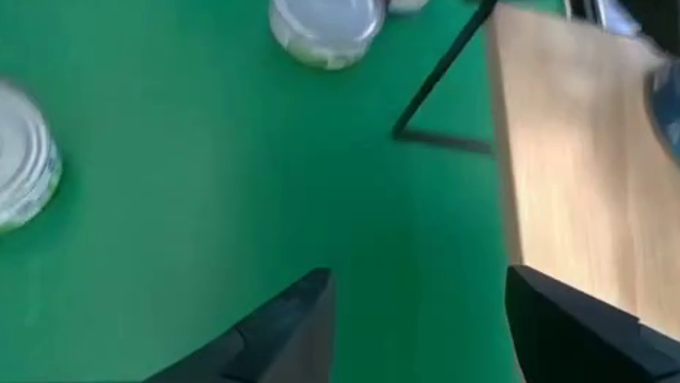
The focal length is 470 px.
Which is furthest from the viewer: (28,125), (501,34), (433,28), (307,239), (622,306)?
(433,28)

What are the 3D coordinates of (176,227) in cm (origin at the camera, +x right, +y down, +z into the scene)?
(-10.0, 2.3, 30.2)

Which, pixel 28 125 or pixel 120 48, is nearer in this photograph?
pixel 28 125

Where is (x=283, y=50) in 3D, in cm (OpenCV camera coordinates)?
(-4.2, -10.7, 36.7)

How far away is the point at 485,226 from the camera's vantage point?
0.358 meters

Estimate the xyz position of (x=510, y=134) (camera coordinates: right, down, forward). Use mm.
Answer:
(76, -25, 206)

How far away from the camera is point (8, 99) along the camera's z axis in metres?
0.273

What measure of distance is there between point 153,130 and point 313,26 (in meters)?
0.131

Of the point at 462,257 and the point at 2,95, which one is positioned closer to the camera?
the point at 2,95

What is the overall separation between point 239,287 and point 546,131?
0.199 meters

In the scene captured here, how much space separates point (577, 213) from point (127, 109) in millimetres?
277

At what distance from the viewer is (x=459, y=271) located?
0.338m

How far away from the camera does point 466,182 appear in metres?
0.368

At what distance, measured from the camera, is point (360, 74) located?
37.8 cm

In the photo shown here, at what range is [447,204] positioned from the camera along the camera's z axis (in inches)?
14.03

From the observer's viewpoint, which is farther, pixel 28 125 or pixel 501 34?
pixel 28 125

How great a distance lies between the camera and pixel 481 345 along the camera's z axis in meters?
0.323

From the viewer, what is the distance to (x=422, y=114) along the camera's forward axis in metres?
0.380

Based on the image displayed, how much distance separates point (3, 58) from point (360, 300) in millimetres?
269

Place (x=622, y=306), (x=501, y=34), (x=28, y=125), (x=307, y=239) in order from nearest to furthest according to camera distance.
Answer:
1. (x=622, y=306)
2. (x=501, y=34)
3. (x=28, y=125)
4. (x=307, y=239)

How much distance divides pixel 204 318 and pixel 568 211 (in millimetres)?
211

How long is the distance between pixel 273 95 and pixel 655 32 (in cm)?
24.2

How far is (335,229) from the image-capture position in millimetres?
327
